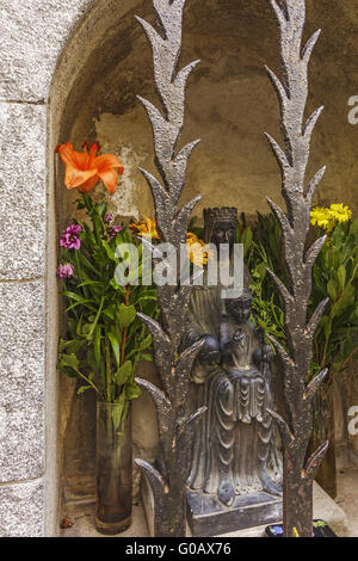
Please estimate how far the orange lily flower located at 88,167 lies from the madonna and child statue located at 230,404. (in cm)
About 53.1 centimeters.
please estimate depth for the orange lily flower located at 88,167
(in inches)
It's roughly 41.8 inches from the lens.
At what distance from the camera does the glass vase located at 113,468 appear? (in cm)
Roughly 117.4 centimeters.
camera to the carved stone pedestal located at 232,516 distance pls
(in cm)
About 112.3 centimeters from the camera.
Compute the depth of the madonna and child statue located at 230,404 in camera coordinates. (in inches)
It's 46.6 inches away.
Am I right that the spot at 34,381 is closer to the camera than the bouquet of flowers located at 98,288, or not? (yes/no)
Yes
